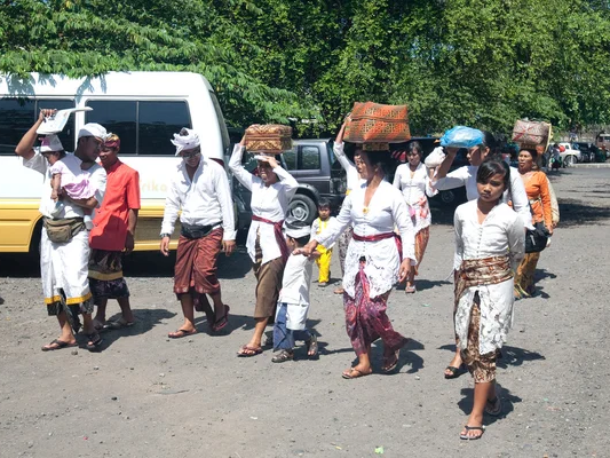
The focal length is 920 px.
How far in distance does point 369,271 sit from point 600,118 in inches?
894

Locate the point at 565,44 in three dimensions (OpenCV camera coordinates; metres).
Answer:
(5.94, -4.21, 20.84)

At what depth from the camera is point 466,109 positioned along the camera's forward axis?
64.9ft

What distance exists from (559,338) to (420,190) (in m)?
3.26

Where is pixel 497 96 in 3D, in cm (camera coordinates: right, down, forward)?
(427, -293, 2030)

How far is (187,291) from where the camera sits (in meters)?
8.30

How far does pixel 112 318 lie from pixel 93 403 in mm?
2927

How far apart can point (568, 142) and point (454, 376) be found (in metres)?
58.1

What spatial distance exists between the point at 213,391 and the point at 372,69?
41.7 ft

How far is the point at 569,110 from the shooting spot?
25508 mm

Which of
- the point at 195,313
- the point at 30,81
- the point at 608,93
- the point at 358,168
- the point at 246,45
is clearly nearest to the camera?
the point at 358,168

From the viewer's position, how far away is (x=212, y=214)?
823cm

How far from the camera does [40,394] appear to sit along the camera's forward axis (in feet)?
21.9

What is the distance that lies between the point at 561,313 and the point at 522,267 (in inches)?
38.8

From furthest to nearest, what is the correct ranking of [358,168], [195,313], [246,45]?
[246,45]
[195,313]
[358,168]

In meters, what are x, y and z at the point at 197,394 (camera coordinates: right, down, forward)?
(-0.78, 1.20, 6.65)

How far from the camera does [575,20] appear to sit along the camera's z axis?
70.8 ft

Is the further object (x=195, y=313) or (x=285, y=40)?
(x=285, y=40)

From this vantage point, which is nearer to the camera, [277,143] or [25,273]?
[277,143]

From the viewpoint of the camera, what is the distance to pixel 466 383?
6895 mm

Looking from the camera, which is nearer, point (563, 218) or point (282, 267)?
point (282, 267)

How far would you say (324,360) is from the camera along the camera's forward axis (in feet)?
25.0

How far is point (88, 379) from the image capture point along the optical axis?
7.06 metres
